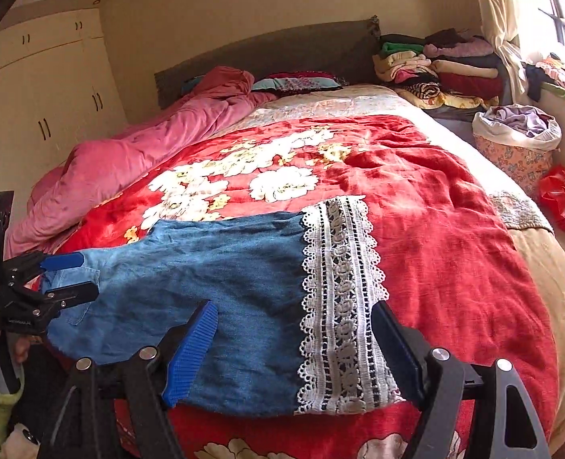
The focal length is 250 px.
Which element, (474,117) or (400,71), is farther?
(400,71)

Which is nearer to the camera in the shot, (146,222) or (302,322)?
(302,322)

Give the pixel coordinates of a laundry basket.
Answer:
[516,137]

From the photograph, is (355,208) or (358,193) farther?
(358,193)

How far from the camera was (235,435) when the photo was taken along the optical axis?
129mm

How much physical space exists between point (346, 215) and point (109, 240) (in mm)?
427

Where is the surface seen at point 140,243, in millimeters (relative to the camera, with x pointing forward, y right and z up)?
(313, -205, -19)

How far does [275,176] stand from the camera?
40.9cm

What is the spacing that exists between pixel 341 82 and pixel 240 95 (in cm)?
78.7

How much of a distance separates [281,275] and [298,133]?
18.79 inches

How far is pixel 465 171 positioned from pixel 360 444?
33.9 cm

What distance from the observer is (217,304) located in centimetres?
20.8

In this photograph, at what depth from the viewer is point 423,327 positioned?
5.92 inches

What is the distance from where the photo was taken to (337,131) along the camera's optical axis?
21.56 inches

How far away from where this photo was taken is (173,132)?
0.802 m

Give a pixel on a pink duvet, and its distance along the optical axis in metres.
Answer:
(144, 153), 0.679 metres

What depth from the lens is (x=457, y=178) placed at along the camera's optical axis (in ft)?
0.881

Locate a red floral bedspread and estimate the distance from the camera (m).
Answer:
(436, 225), 0.221 m

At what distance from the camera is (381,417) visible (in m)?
0.113

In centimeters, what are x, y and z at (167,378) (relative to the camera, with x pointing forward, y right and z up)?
(6.5, -3.9, -4.9)
